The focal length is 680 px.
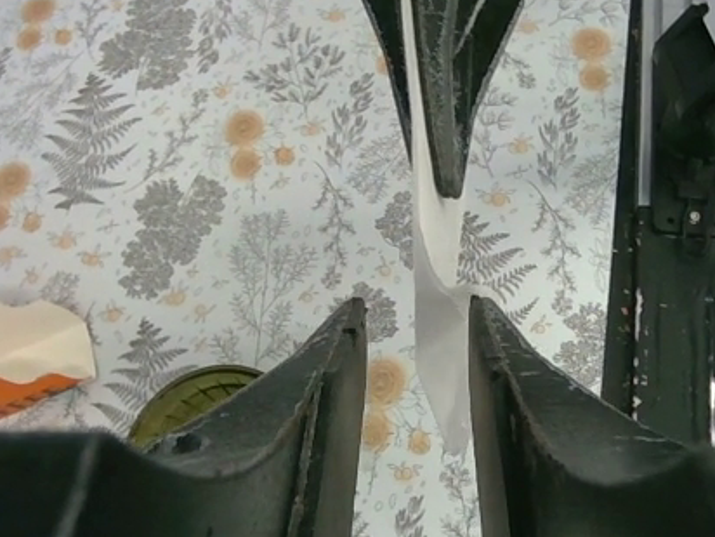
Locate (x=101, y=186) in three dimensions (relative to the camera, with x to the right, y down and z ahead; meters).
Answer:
(-0.248, -0.080, 0.685)

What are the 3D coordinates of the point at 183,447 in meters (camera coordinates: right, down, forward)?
(-0.019, 0.019, 0.076)

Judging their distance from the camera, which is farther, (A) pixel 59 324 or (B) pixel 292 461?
(A) pixel 59 324

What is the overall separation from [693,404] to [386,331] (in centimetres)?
25.6

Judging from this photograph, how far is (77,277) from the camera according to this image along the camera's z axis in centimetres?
65.5

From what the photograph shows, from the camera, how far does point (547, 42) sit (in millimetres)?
657

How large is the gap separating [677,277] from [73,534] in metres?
0.595

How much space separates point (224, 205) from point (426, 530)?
0.339 metres

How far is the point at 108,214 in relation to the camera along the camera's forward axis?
673 millimetres

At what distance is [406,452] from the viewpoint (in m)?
0.553

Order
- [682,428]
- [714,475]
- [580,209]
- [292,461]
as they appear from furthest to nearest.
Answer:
[580,209] > [682,428] > [292,461] > [714,475]

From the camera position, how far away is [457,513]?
0.532 m

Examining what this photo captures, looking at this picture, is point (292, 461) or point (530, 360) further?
point (530, 360)

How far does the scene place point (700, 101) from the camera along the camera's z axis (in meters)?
0.481

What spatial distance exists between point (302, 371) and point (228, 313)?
20.67 inches

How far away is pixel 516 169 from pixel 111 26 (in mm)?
469

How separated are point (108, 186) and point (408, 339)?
13.15 inches

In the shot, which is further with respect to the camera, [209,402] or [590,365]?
[590,365]

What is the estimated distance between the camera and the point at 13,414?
2.035 ft

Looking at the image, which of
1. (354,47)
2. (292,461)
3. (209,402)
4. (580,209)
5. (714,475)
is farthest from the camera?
(354,47)

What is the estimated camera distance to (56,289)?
65.5 centimetres

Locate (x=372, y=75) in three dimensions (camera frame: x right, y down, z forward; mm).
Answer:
(16, -194, 678)

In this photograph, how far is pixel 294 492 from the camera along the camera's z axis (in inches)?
2.70
